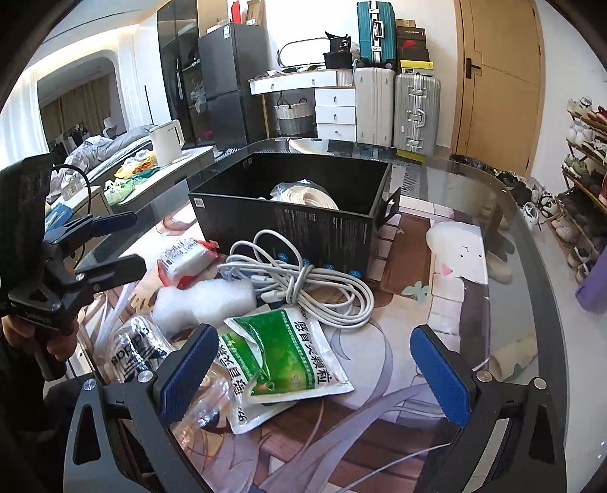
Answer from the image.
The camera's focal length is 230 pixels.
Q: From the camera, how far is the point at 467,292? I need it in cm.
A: 18.4 centimeters
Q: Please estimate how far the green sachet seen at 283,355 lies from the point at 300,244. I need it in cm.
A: 8.6 centimeters
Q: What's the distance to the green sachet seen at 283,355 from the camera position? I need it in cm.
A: 13.7 centimeters
